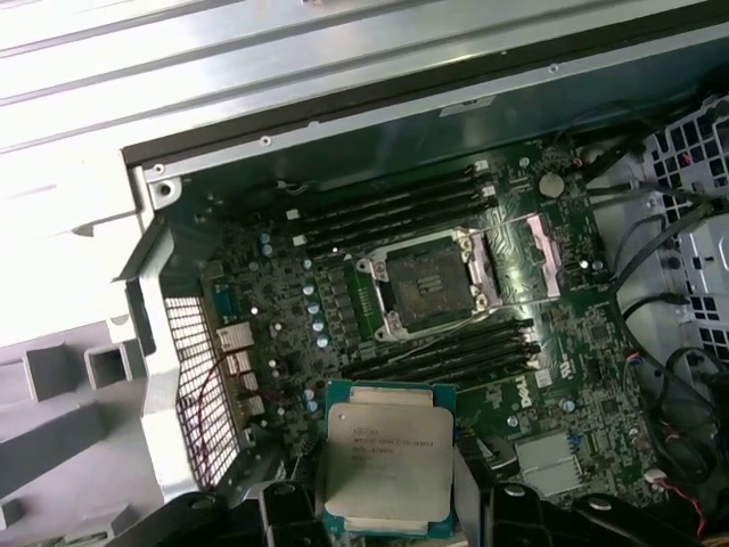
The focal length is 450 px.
> Judge whether the cpu at (x=382, y=467) lies more than 0.4 m away from the camera. Reply YES or NO.
NO
> Is the spot at pixel (x=406, y=291) farther from the camera than the spot at pixel (x=465, y=517), or is it the other way around?
The farther one is the spot at pixel (x=406, y=291).
> Which is closer to the camera if you compare the spot at pixel (x=144, y=207) and the socket at (x=432, y=282)?
I'd say the spot at pixel (x=144, y=207).
